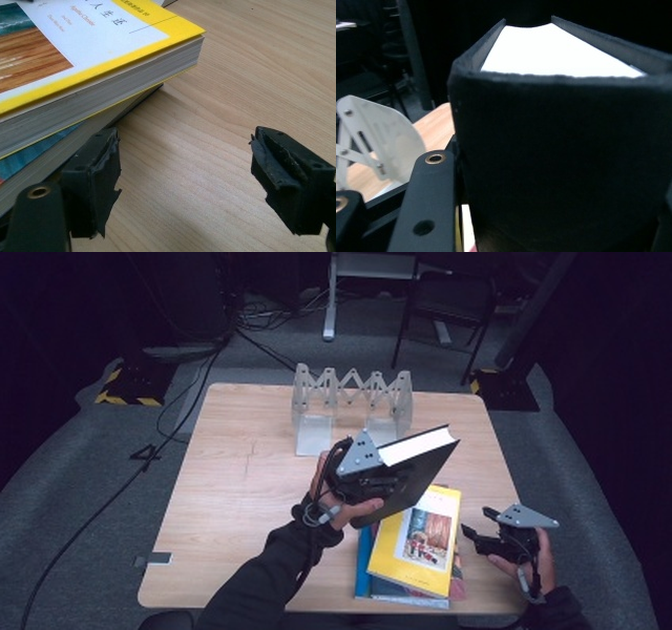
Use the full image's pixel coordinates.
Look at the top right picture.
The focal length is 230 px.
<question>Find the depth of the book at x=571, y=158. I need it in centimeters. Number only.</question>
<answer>4.9</answer>
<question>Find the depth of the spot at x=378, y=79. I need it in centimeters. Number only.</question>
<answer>152.6</answer>
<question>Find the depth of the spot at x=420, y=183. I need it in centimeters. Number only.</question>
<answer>7.1</answer>
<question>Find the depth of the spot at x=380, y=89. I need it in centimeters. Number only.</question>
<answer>142.8</answer>
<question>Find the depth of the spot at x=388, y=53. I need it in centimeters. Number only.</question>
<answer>181.6</answer>
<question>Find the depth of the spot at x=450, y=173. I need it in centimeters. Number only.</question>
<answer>7.6</answer>
